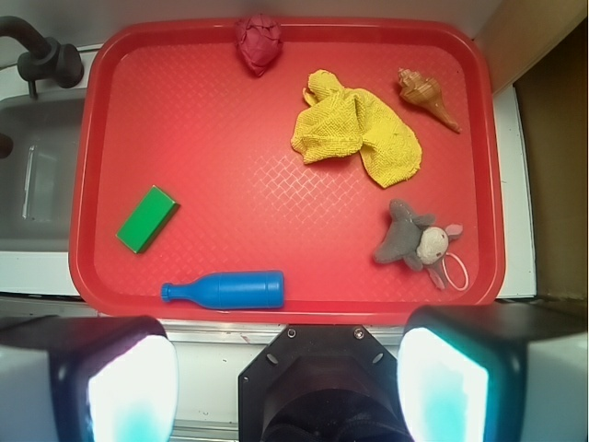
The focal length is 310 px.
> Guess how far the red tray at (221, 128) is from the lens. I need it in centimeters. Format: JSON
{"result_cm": 31.4}
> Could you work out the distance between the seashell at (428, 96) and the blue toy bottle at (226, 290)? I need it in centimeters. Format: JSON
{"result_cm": 26.7}
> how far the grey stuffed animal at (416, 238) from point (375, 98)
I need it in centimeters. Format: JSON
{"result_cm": 13.5}
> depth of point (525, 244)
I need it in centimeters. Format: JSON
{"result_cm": 29.4}
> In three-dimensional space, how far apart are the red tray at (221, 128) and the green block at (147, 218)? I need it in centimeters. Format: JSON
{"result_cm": 11.8}
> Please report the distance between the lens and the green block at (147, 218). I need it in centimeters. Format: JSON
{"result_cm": 29.3}
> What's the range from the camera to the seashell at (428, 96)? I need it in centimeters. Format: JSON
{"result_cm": 28.8}
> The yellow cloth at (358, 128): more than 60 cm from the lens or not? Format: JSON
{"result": false}
